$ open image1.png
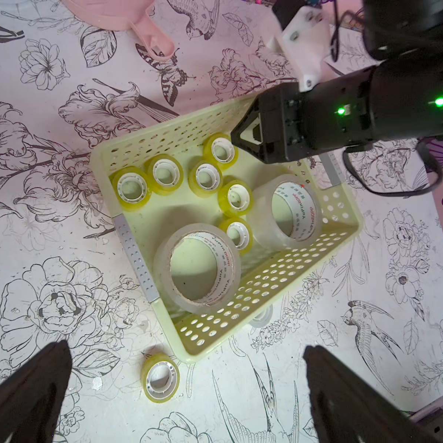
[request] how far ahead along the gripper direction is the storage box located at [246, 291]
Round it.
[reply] 0.17 m.
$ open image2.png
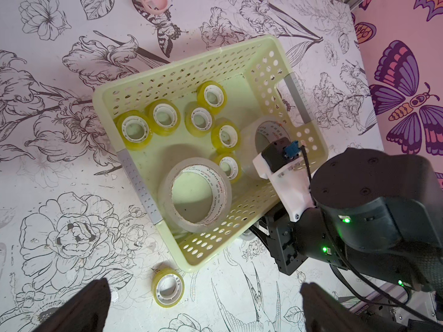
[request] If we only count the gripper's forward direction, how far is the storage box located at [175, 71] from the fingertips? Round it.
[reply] 0.22 m.
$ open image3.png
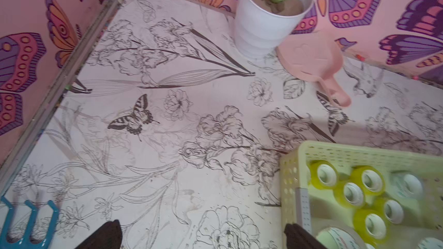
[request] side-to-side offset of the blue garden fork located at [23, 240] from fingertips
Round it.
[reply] 0.26 m to the left.
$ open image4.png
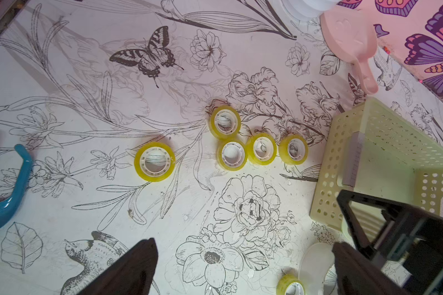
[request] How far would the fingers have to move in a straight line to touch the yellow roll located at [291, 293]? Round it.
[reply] 0.27 m.
